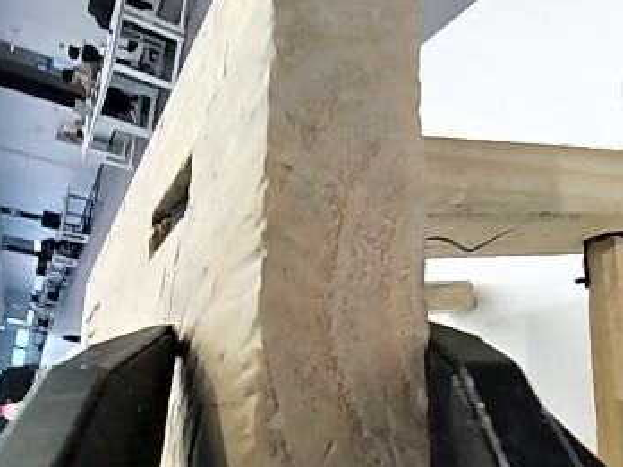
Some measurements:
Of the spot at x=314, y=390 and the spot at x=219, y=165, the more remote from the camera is the spot at x=219, y=165.
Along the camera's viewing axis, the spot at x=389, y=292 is 8.1 centimetres out.
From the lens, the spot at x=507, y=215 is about 13.1 centimetres away.
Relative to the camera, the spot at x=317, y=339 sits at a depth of 7.4 centimetres.
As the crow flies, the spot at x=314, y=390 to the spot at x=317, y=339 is 0.7 centimetres.
